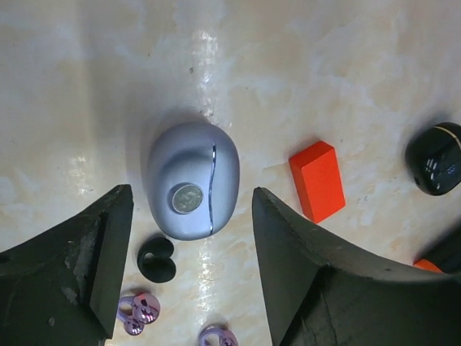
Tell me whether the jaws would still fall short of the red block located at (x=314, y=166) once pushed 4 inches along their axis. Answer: No
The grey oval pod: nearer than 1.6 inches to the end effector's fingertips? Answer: Yes
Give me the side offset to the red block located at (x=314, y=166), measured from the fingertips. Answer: Maybe 3.0 inches right.
